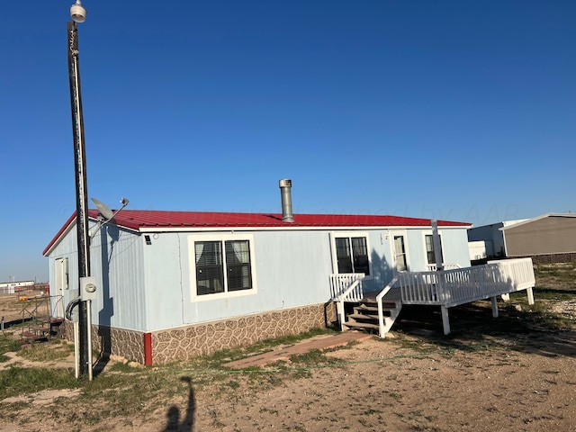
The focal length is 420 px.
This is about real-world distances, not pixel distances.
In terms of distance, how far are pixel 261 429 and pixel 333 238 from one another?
7733mm

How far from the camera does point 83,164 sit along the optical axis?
8406 millimetres

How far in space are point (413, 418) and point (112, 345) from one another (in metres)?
7.55

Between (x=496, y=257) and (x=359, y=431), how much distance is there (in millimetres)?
36696

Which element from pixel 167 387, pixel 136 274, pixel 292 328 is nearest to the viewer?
pixel 167 387

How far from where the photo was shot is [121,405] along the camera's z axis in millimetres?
6410

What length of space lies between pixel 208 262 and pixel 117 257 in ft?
7.13

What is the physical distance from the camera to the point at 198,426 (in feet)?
17.8

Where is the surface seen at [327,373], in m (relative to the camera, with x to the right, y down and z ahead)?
(0.69, 2.79, 7.50)

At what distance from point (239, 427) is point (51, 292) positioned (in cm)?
1127

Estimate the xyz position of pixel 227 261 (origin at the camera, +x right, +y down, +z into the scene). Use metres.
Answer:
(-1.46, 1.09, 10.20)

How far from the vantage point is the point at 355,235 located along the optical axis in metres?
13.0

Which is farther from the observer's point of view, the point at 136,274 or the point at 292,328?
the point at 292,328

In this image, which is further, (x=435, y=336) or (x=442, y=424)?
(x=435, y=336)

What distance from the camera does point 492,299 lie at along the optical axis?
12047mm

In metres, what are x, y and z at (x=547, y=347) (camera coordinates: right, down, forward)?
(5.08, 2.58, 8.30)

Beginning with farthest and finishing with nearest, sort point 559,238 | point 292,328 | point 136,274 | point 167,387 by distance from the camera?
point 559,238 → point 292,328 → point 136,274 → point 167,387

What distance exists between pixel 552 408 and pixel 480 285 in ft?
20.9

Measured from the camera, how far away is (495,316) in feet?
39.4

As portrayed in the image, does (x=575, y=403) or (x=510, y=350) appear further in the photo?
(x=510, y=350)

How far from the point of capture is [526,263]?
14.0 m

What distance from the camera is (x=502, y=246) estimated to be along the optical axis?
39.4m

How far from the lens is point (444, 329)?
1030 centimetres
